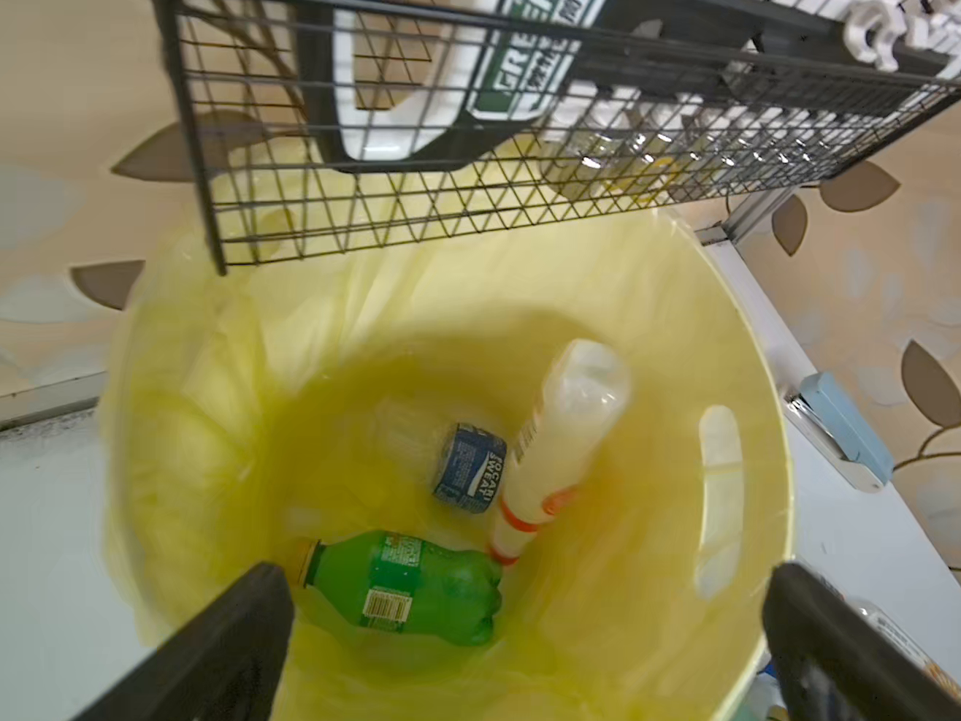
**Measuring distance in pixels from the image's bottom edge, which of the blue-label bottle at (x=471, y=468) or the green bottle at (x=415, y=585) is farther?**
The blue-label bottle.

**From the viewpoint of someone looking out from the camera, is the bin at (x=740, y=345) on their right or left?**
Right.

